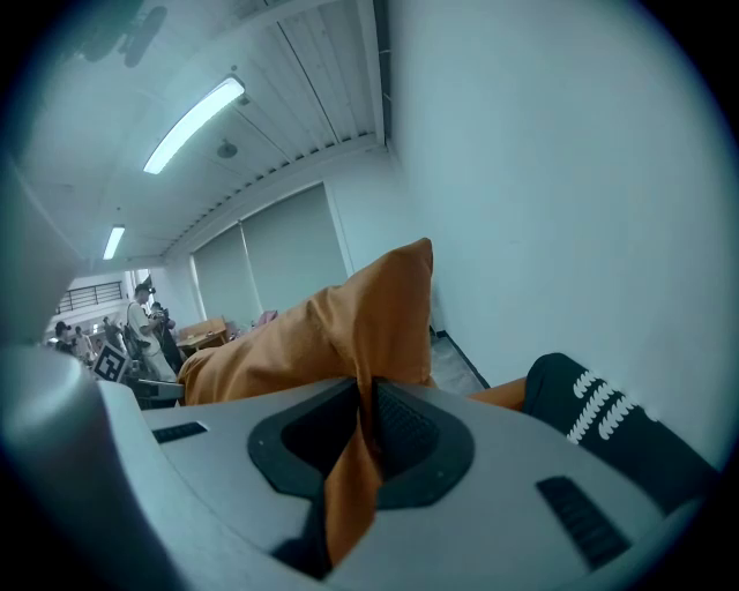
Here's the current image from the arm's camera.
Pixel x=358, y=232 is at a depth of 2.25 metres.
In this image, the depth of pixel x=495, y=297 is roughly 0.81 metres.
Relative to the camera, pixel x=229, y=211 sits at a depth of 2.41 metres.
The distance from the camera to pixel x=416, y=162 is 1.37 metres.
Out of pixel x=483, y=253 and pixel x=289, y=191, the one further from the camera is pixel x=289, y=191.
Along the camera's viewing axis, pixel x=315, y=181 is 2.28 metres out.
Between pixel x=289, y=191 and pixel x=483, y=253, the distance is 2.76 metres.
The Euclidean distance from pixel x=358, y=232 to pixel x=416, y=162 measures 1.13 metres.
